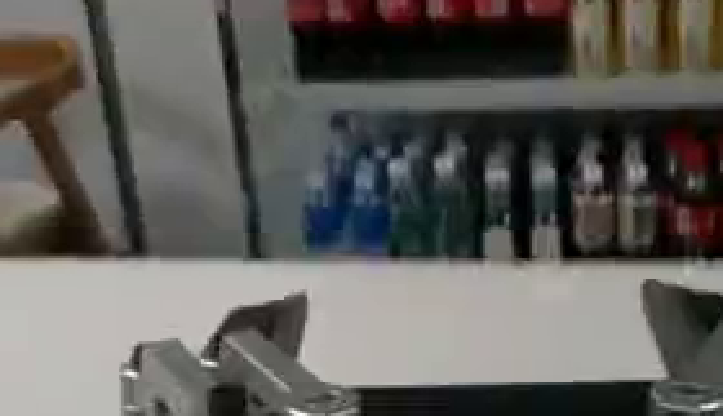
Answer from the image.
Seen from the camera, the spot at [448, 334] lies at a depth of 1.6 feet.
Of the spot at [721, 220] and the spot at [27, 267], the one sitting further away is the spot at [721, 220].
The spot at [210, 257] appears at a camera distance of 7.3 feet.
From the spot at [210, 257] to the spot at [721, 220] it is 4.4 feet.
